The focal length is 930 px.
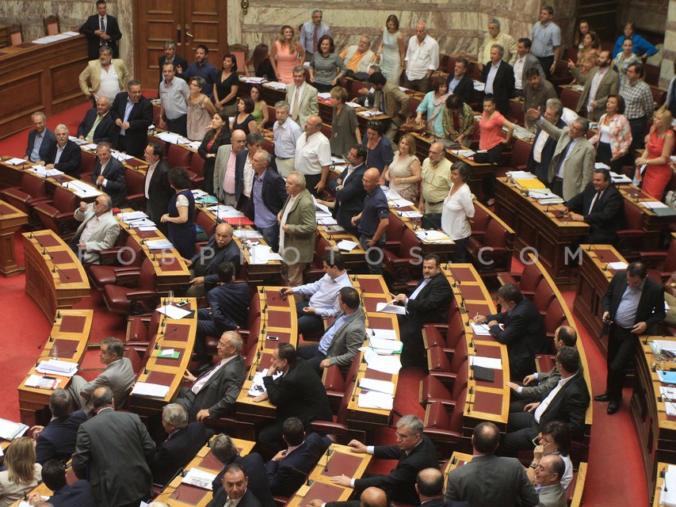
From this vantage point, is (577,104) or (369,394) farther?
(577,104)

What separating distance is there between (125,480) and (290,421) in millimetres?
1270

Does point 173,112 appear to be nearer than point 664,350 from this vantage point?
No

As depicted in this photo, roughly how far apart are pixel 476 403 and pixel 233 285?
2.88 m

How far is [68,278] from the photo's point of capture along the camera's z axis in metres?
9.69

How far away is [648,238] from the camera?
10.2 metres

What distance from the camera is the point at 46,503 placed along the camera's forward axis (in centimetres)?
613

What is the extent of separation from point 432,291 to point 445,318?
38 cm

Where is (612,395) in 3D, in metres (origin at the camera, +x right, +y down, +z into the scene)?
(2.51, 1.30, 8.54)

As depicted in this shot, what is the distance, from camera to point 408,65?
48.4 feet

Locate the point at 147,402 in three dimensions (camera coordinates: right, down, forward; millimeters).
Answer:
(-1562, 1222, 7610)

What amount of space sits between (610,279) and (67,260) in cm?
566

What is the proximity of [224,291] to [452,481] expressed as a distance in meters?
3.65

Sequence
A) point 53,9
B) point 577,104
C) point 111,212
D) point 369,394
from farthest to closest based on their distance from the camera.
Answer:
1. point 53,9
2. point 577,104
3. point 111,212
4. point 369,394

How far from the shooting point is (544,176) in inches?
447

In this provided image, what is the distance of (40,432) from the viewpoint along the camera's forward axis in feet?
24.3

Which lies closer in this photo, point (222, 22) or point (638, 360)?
point (638, 360)

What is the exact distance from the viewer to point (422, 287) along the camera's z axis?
901cm

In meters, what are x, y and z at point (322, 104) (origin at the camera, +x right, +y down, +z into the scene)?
(-0.23, -2.30, 14.43)

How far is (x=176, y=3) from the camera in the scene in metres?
17.1

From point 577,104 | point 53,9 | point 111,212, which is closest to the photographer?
point 111,212

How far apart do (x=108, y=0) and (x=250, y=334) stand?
34.1 feet

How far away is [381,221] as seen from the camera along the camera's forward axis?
9.92m
